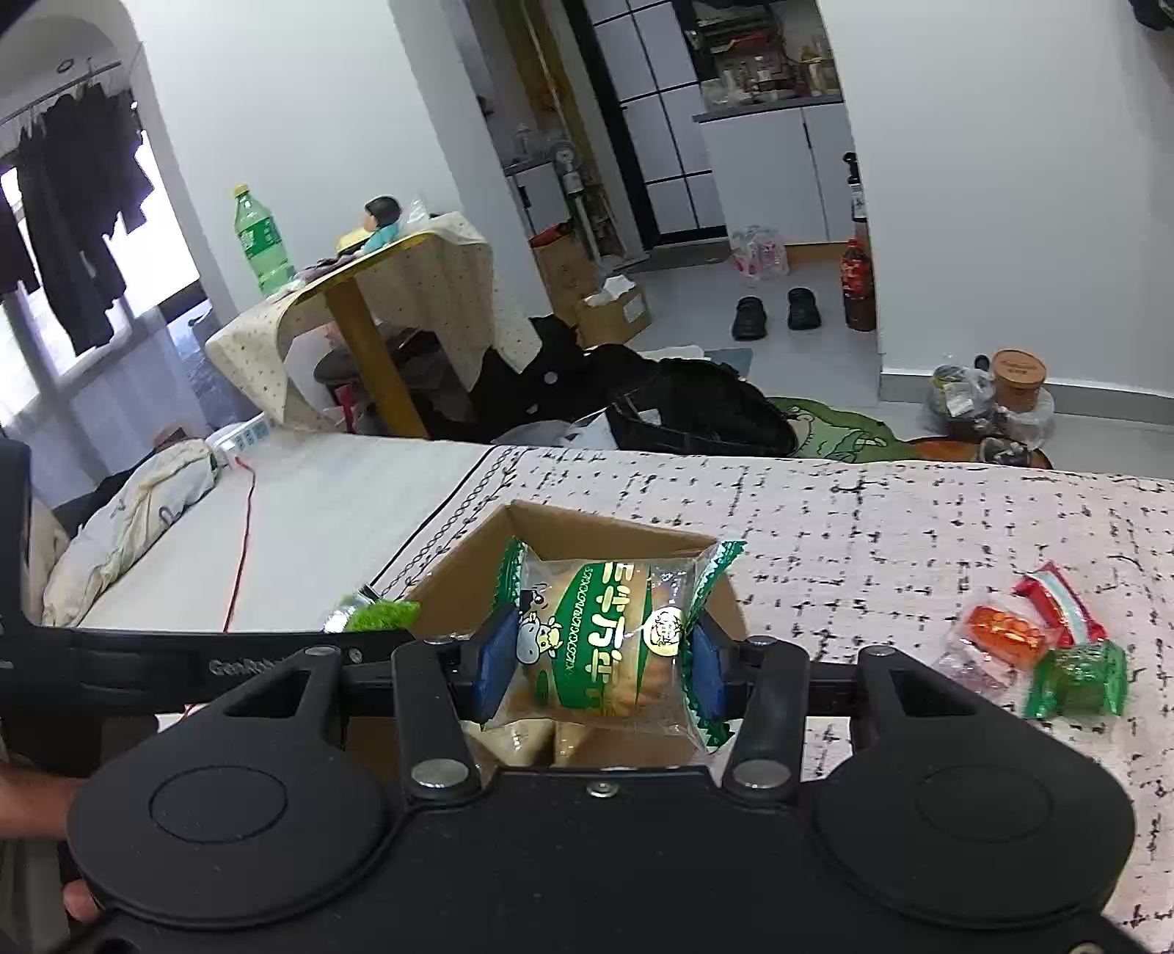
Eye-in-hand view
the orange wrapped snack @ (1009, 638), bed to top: 3.0cm
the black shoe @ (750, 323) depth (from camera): 170.1cm
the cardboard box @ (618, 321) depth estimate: 194.1cm
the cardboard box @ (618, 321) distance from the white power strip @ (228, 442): 139.4cm
